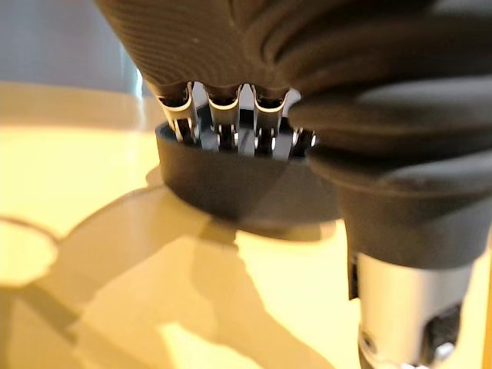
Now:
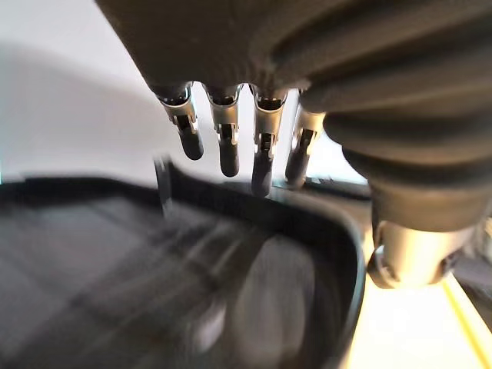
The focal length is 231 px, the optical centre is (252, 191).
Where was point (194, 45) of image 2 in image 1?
on the gripper
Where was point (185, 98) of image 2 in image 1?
on the gripper
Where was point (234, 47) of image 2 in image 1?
on the gripper
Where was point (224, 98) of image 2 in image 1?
on the gripper
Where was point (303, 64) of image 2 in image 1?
on the gripper
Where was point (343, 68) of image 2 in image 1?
on the gripper
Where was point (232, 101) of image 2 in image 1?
on the gripper
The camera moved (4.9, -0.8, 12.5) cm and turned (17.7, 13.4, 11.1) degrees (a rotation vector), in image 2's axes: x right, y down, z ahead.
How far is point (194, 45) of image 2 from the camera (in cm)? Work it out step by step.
Match in image 1: it moves with the camera, so can't triangulate
Depth ≈ 6.5 cm
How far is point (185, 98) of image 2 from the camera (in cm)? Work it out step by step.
Match in image 1: it moves with the camera, so can't triangulate
Depth ≈ 12.4 cm
